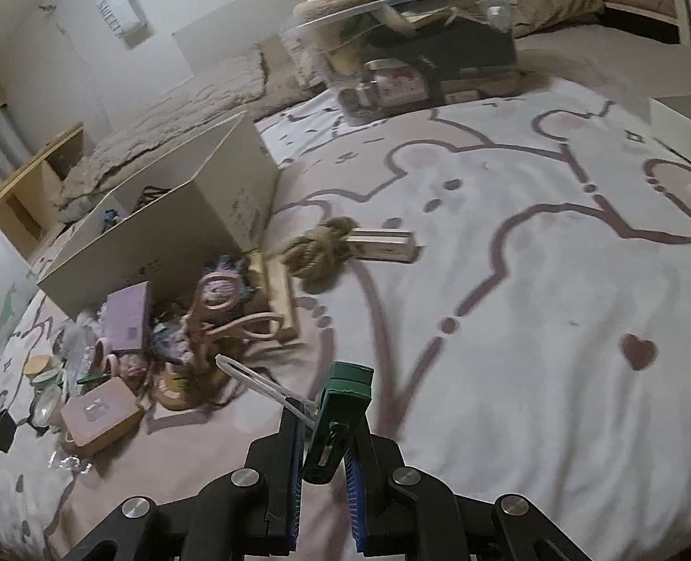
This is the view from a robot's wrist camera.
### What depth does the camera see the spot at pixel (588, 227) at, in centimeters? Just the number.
23.5

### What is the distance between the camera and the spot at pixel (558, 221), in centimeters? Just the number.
25.3

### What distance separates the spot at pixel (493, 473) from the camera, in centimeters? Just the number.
14.2

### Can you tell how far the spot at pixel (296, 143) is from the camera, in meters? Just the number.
0.618

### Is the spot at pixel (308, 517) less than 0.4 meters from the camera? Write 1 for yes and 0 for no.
1

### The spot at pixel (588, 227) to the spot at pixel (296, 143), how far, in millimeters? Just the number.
519

